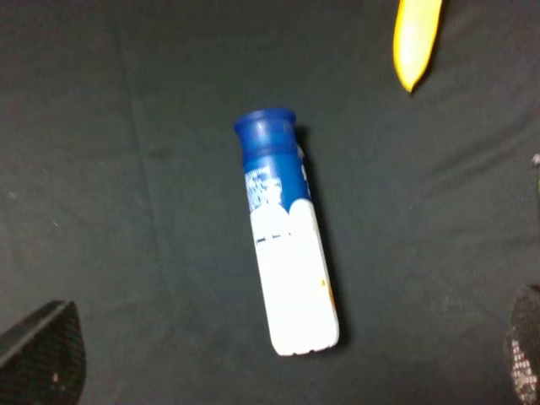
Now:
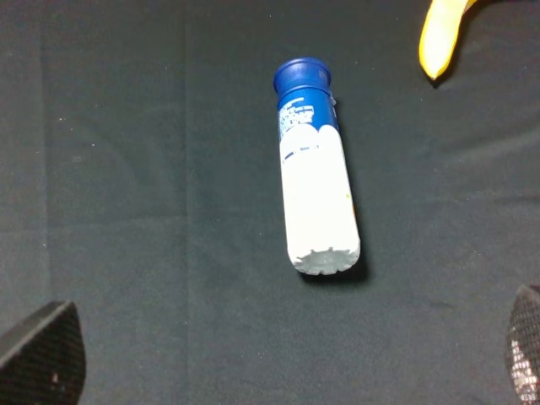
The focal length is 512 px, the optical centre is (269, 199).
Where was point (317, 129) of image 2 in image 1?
[287, 210]
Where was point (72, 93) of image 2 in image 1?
[10, 160]
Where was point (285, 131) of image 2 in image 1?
[254, 207]
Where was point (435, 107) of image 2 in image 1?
[412, 123]
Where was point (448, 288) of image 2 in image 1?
[424, 342]
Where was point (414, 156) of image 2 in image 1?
[390, 192]
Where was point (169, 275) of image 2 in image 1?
[161, 367]
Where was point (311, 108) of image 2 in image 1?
[279, 182]
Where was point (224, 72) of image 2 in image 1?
[175, 105]
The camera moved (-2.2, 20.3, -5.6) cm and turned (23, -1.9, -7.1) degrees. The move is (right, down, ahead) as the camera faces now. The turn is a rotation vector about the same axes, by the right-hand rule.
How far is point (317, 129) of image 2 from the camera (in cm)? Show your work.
Match in image 1: (287, 210)
Lens distortion: small
Without the rotation = (287, 210) rotated by (-23, 1.9, 7.1) degrees = (291, 433)
Parallax in y = 433 - 129 = 304 px
Pixels from centre = 433 - 199 = 234 px
Depth = (focal length * move down - pixels from centre * move ahead) / parallax = (512 * 20.3 - 234 * (-5.6)) / 304 = (10393.6 - (-1310.4)) / 304 = 11704 / 304 = 38.5 cm
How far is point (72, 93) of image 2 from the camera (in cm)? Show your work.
Match in image 1: (10, 160)
Lens distortion: small
Without the rotation = (10, 160) rotated by (-23, 1.9, 7.1) degrees = (15, 337)
Parallax in y = 337 - 93 = 244 px
Pixels from centre = 337 - 199 = 138 px
Depth = (focal length * move down - pixels from centre * move ahead) / parallax = (512 * 20.3 - 138 * (-5.6)) / 244 = (10393.6 - (-772.8)) / 244 = 11166.4 / 244 = 45.8 cm
